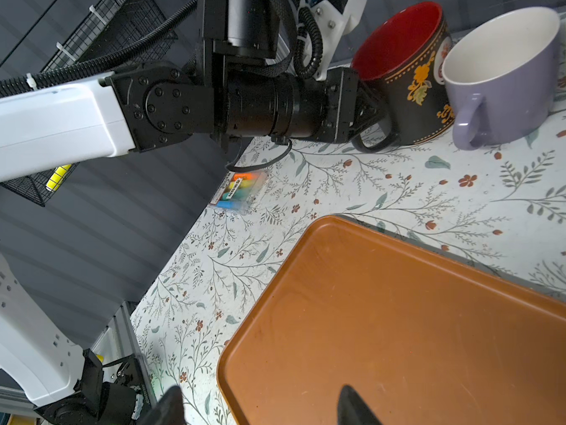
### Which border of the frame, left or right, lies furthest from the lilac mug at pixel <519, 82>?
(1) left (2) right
(1)

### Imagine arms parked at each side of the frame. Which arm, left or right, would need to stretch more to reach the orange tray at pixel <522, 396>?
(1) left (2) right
(1)

